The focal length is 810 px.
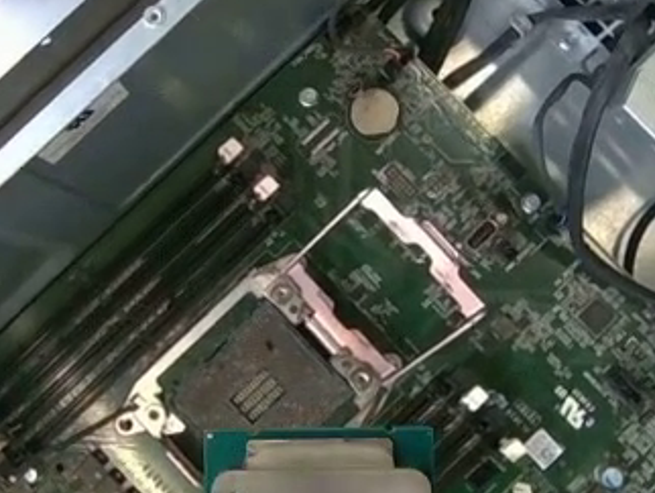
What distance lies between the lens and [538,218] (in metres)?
0.337

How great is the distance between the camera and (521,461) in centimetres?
33.0

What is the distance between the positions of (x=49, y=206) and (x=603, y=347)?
22.3 centimetres

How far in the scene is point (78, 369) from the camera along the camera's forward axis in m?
0.322

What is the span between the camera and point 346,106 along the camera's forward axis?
0.335m

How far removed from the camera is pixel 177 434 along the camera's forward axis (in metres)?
0.321

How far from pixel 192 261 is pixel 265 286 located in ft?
0.103

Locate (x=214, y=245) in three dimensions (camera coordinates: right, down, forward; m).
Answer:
(-0.046, 0.000, 0.327)

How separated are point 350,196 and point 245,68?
2.70 inches

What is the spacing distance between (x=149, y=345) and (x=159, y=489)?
0.191 ft

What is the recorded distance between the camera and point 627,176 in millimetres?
353

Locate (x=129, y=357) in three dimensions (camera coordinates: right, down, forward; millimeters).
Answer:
(-80, 45, 322)

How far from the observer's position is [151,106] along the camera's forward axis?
0.255m

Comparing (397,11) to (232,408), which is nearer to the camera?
(232,408)

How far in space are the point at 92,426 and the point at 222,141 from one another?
12.5 cm

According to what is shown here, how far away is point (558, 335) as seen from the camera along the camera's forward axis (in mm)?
334

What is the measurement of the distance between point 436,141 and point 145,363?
5.90 inches

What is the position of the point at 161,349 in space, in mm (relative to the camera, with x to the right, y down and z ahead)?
(-67, 42, 325)

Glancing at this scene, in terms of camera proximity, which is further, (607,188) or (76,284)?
(607,188)

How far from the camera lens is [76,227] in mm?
297
